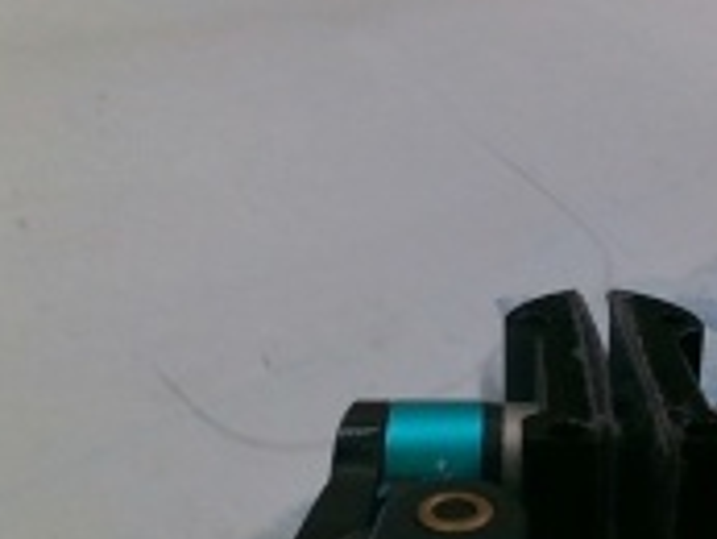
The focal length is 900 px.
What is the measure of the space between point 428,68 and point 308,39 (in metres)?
0.045

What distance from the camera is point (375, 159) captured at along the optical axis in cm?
29.3

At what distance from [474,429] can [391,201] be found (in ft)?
0.648

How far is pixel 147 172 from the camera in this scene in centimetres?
26.5

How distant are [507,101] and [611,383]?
0.261 metres

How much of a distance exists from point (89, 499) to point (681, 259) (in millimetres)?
195

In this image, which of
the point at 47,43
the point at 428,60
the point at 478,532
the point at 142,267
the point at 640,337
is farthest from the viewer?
the point at 428,60

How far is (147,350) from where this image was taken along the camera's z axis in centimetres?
21.5

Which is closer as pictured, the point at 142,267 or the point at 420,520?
the point at 420,520

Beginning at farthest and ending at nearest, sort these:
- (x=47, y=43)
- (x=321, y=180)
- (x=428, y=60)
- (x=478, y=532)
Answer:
(x=428, y=60)
(x=47, y=43)
(x=321, y=180)
(x=478, y=532)

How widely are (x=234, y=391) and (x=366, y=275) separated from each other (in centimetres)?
5.6

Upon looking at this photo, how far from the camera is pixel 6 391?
200 mm

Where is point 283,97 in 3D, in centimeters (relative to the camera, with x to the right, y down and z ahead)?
(-2.3, -5.6, 30.9)

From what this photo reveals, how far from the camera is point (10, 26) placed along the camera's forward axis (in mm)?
306

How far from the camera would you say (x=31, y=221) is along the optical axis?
9.46 inches

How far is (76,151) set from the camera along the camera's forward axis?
26.6 cm

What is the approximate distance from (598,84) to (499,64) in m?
0.045

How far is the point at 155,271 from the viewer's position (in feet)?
0.772

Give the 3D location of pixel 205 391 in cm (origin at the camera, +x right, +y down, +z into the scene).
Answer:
(-3.3, 2.8, 20.9)

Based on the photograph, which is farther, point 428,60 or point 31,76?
point 428,60

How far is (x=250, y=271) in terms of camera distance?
0.242m

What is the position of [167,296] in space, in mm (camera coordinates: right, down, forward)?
(-45, 7, 230)
